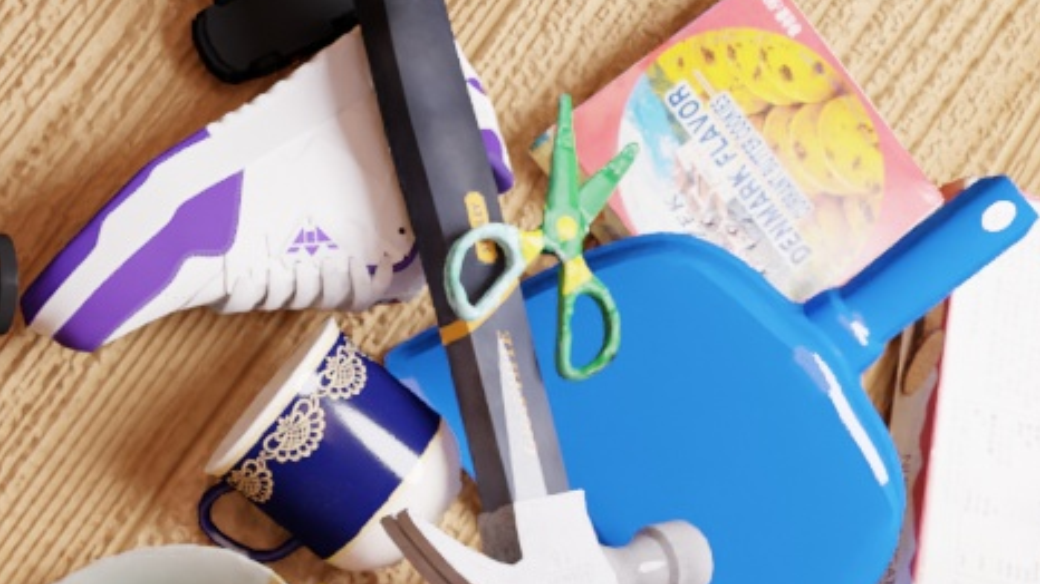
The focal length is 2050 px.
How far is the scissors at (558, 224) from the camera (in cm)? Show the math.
Edge pixels: (567, 94), (567, 380)
Real size across the view ≈ 11.9 cm
Size in pixels = 380 − 94 = 286 px
Depth = focal length × real size ÷ size in pixels = 2050 × 11.9 ÷ 286 = 85.3 cm
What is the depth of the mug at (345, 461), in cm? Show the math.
Edge pixels: (380, 363), (219, 544)
Real size across the view ≈ 10.5 cm
Size in pixels = √((380 − 219)² + (544 − 363)²) = 242 px
Depth = focal length × real size ÷ size in pixels = 2050 × 10.5 ÷ 242 = 88.9 cm
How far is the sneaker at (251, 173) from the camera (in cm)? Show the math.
Edge pixels: (23, 298), (404, 201)
Real size across the view ≈ 17.2 cm
Size in pixels = √((404 − 23)² + (298 − 201)²) = 393 px
Depth = focal length × real size ÷ size in pixels = 2050 × 17.2 ÷ 393 = 89.7 cm
